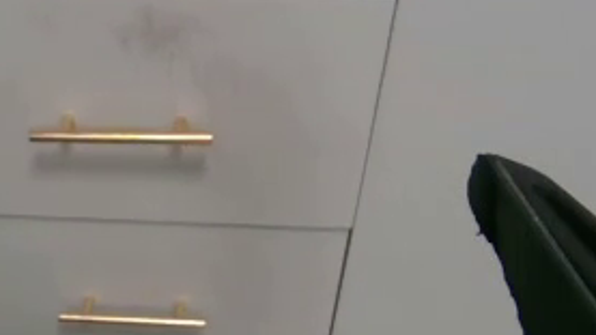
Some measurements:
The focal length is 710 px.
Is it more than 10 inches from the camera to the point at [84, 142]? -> yep
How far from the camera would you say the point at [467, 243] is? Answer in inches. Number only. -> 25.2
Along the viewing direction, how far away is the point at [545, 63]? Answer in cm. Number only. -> 54.8
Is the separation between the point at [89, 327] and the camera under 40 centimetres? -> nope
